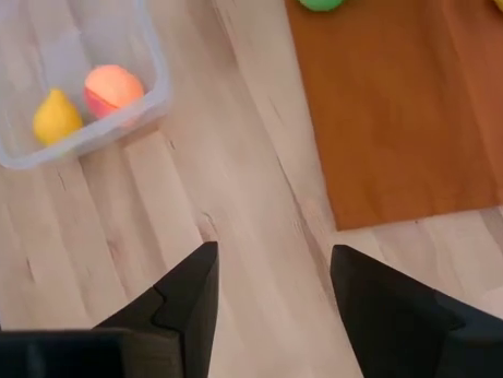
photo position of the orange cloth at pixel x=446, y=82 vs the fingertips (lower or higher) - higher
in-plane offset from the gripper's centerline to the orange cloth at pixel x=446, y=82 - right: 15.7 cm and up: 4.5 cm
